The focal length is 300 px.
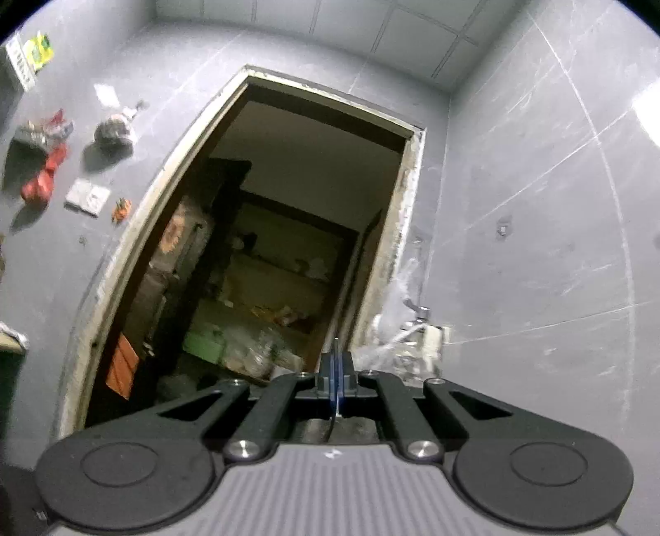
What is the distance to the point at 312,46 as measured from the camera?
3.424 feet

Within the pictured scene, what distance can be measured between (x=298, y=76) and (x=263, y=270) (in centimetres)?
133.1

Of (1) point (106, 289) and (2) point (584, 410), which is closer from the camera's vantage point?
(2) point (584, 410)

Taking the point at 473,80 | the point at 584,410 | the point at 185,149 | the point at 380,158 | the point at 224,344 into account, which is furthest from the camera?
the point at 224,344

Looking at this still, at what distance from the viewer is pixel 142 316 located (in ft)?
4.46

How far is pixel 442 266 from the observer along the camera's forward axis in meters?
0.79

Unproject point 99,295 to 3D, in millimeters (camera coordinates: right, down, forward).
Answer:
(-644, 26, 661)

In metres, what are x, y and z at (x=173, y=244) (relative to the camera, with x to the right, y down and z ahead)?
(-0.874, -0.228, 1.498)

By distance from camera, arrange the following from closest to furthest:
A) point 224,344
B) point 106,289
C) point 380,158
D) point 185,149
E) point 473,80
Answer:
point 106,289 < point 185,149 < point 473,80 < point 380,158 < point 224,344

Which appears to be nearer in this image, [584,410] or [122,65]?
[584,410]

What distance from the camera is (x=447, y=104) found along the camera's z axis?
3.661 ft

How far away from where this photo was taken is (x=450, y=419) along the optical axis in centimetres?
6.8

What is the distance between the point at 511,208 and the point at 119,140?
110.2 cm

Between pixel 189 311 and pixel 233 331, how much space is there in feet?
1.09

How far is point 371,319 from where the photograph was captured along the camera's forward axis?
2.692 ft

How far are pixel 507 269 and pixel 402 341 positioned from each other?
26.0cm

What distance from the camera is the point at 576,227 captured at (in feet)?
1.16

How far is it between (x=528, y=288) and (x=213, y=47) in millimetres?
1418

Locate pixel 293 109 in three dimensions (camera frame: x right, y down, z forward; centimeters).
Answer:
(-16.6, -71.3, 108.3)

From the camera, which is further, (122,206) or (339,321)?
(339,321)

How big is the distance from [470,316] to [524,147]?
39.9 cm

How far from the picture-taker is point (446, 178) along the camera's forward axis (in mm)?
947

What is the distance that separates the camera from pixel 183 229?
5.018ft
